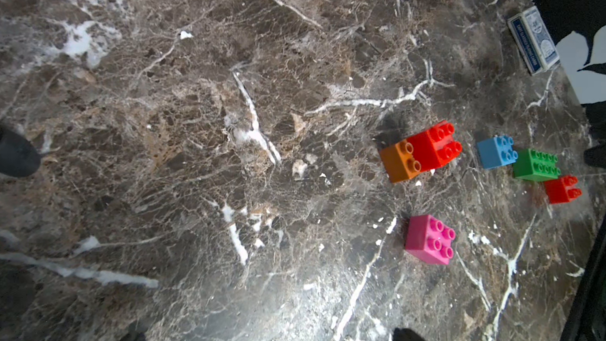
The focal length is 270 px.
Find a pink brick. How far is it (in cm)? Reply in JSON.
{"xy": [428, 239], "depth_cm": 22.9}
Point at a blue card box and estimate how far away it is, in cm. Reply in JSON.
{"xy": [533, 44], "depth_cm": 40.7}
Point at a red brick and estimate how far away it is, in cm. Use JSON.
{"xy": [433, 147], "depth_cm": 22.3}
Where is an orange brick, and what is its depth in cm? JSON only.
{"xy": [399, 162], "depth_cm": 23.5}
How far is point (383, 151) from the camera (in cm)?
24.4
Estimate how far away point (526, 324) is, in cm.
30.0
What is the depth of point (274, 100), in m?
0.21
